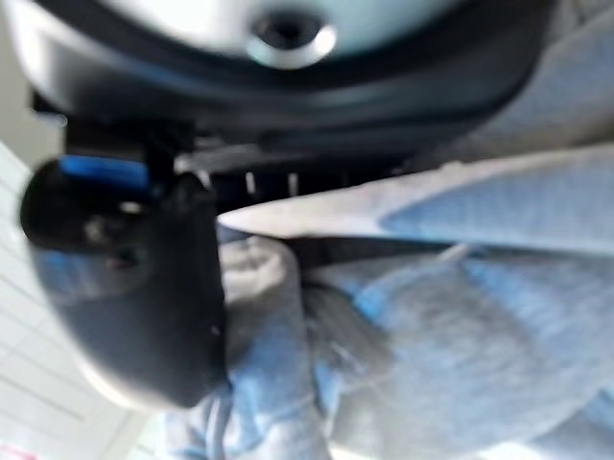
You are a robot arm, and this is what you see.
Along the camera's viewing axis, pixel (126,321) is 63 mm out.
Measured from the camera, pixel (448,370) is 83 mm away.
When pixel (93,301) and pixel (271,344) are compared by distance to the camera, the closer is pixel (93,301).
